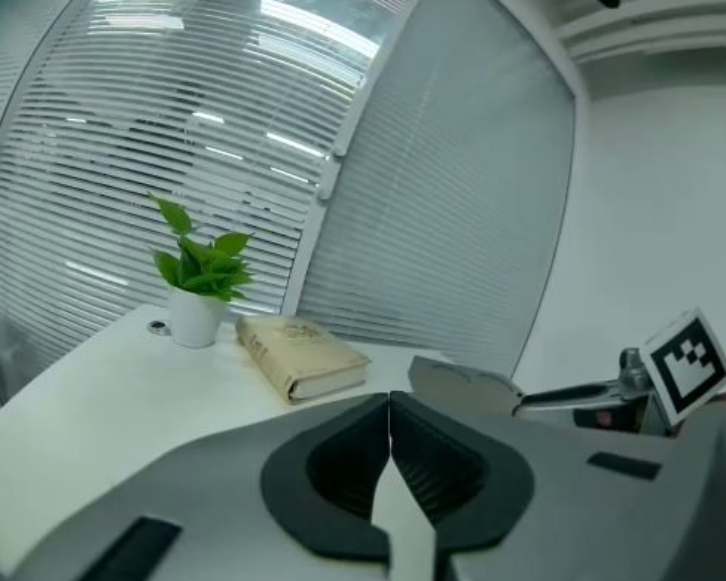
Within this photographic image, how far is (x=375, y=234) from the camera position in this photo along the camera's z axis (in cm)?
55.5

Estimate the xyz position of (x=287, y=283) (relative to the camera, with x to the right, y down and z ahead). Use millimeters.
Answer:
(-168, -17, 494)

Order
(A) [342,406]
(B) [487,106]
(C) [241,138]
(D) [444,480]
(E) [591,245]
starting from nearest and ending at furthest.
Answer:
1. (D) [444,480]
2. (A) [342,406]
3. (C) [241,138]
4. (B) [487,106]
5. (E) [591,245]

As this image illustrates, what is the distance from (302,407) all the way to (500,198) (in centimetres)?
84.9

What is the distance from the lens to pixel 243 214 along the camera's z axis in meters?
0.44

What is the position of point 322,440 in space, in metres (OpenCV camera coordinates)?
(-0.014, 0.048, 0.065)

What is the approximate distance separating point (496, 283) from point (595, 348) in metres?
0.62

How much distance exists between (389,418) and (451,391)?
0.936 feet

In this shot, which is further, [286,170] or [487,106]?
[487,106]

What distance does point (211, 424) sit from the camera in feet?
0.66

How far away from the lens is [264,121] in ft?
1.32

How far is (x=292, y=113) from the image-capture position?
0.42 m

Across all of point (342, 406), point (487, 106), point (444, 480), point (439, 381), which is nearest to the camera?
point (444, 480)

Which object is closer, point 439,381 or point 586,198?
point 439,381

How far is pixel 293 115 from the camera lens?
42.0 cm

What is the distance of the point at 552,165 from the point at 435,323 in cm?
96.7

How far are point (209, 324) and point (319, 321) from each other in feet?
0.88

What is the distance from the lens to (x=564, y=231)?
85.4cm

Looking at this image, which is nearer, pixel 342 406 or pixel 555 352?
pixel 342 406

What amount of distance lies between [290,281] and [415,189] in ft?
1.31

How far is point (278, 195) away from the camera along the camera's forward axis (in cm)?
45.4

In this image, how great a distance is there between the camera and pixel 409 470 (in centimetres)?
8.6

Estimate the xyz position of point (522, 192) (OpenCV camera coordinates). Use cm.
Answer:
(62.5, -39.7, 71.5)
